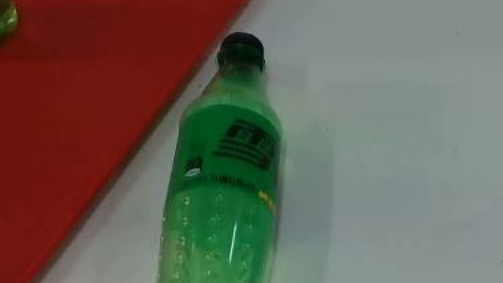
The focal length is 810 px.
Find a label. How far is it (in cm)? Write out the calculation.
Position in the image: (228, 146)
Edges: (176, 146), (278, 163)
Size in the image = sqrt((278 - 176)^2 + (163 - 146)^2) = 103 px
Real size ≈ 5.8 cm
Depth = focal length * real size / size in the image = 810 * 5.8 / 103 = 45.6 cm
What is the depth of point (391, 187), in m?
0.500
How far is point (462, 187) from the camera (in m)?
0.498
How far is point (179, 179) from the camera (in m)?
0.443
